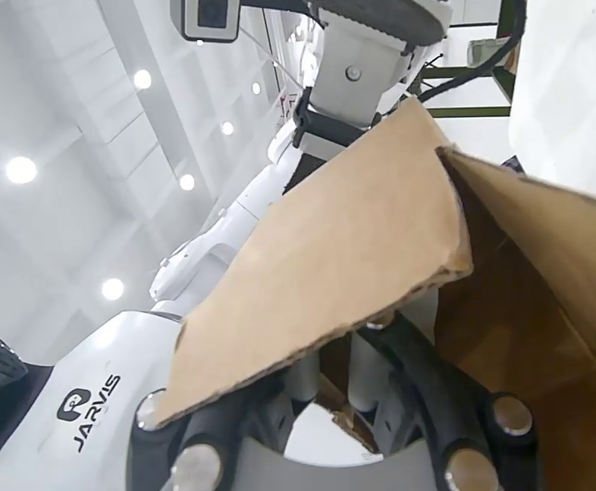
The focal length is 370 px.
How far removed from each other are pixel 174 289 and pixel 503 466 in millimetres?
557

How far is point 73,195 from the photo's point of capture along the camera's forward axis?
14.778 ft

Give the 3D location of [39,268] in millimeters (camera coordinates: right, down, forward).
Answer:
(-2781, 250, 4151)

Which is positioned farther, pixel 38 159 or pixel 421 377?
pixel 38 159

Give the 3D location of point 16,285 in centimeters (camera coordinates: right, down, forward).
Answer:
(-288.5, 40.8, 395.3)

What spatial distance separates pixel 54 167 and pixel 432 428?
17.012 ft

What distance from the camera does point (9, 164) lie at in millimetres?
3913

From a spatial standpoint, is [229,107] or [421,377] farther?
[229,107]

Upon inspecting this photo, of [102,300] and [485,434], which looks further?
[102,300]

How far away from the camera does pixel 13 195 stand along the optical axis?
3944 mm

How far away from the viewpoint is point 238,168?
6609mm

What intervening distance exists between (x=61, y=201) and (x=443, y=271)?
5152 mm

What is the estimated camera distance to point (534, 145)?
45.1 centimetres

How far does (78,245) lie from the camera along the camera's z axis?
14.907 feet

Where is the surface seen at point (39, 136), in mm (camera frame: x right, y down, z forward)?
(-2868, -1196, 4167)

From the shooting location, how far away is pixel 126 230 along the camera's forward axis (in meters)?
4.983

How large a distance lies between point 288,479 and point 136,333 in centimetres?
44.5

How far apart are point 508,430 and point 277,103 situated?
25.613ft

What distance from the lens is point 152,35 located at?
4.807 metres

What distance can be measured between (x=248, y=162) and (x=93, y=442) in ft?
21.947

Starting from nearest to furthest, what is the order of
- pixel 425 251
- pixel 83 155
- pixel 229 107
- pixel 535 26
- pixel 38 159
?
1. pixel 425 251
2. pixel 535 26
3. pixel 38 159
4. pixel 83 155
5. pixel 229 107

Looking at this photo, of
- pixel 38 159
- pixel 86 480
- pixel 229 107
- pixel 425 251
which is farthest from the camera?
pixel 229 107

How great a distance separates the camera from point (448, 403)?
6.8 cm
